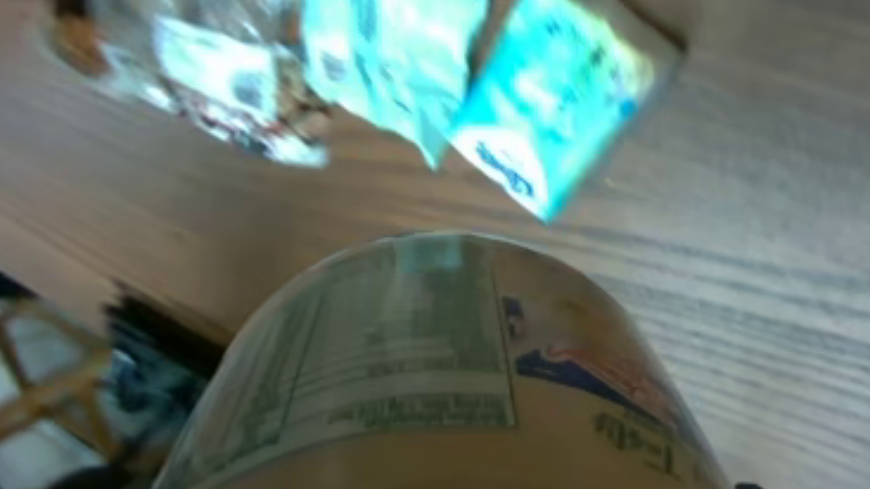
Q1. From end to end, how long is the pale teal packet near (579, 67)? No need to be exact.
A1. The overall length of the pale teal packet near (579, 67) works out to 74 millimeters.

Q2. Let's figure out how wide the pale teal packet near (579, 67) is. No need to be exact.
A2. From the image, the width of the pale teal packet near (579, 67) is estimated at 50 millimeters.

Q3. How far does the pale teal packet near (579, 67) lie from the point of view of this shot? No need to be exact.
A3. The range from the camera to the pale teal packet near (579, 67) is 244 millimeters.

